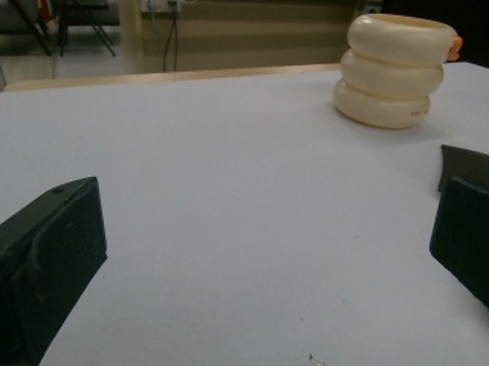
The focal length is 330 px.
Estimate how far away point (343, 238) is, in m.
0.205
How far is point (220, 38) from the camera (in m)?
1.575
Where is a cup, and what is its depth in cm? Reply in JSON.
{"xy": [402, 46], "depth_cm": 30.1}
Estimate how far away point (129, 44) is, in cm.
166.6
